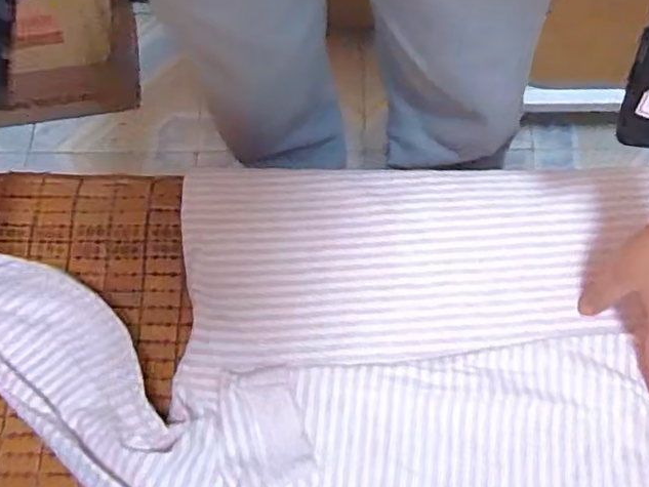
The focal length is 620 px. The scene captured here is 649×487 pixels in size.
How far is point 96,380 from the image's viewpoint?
47.3 cm

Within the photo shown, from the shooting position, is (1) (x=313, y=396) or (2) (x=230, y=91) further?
(2) (x=230, y=91)

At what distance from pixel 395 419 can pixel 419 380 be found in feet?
0.113

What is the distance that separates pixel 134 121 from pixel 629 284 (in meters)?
0.939

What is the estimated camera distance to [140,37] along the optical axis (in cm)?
118.3

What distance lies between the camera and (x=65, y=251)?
52.1 cm

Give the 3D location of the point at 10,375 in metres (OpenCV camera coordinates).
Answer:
(-0.238, 0.100, 0.478)

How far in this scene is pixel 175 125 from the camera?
3.723 feet

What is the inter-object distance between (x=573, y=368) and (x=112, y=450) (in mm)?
348

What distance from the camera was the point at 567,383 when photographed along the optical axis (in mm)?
477

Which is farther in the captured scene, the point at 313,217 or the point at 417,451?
the point at 313,217

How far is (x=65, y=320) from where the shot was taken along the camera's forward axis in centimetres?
48.2

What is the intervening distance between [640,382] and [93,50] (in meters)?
0.930

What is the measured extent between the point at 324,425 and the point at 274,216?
17.6 centimetres

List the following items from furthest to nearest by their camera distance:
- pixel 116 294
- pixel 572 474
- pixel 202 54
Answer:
pixel 202 54 → pixel 116 294 → pixel 572 474

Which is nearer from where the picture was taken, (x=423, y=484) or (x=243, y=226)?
(x=423, y=484)

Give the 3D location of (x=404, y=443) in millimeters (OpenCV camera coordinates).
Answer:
(59, 148, 465)

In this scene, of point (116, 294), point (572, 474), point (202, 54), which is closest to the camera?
point (572, 474)

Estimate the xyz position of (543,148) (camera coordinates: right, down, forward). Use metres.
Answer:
(0.400, -0.175, 1.120)

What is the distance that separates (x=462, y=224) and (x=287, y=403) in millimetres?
210

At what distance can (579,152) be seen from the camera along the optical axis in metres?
1.128

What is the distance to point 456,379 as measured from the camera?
1.536 ft

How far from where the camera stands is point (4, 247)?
0.522 metres
